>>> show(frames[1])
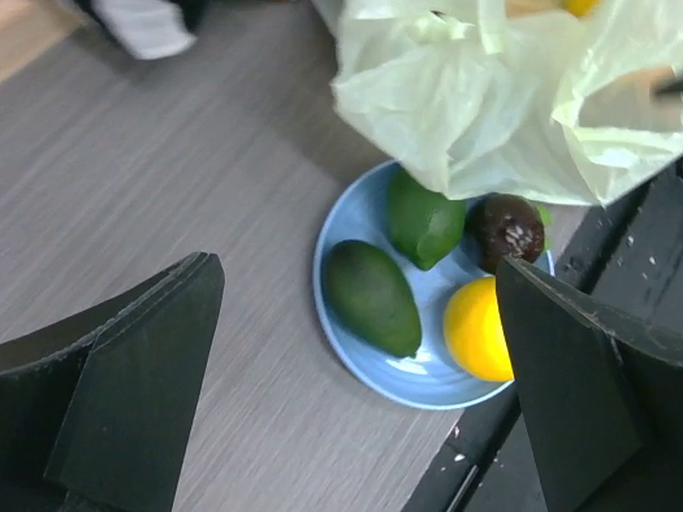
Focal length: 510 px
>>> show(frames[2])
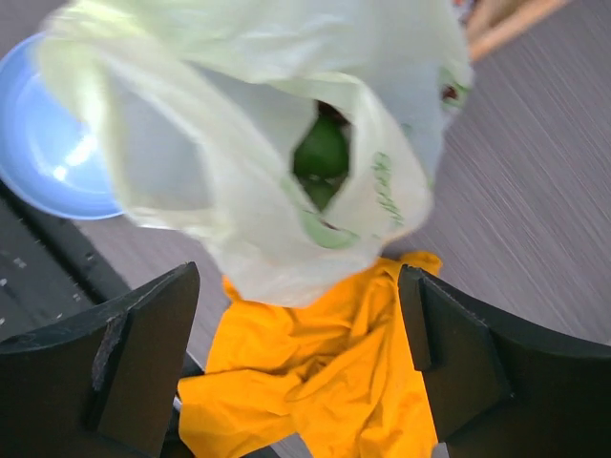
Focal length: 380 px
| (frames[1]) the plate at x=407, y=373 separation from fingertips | 274mm |
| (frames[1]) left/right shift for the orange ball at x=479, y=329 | 81mm right |
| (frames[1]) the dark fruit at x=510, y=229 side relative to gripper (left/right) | right |
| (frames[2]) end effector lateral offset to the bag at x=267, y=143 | 15mm left |
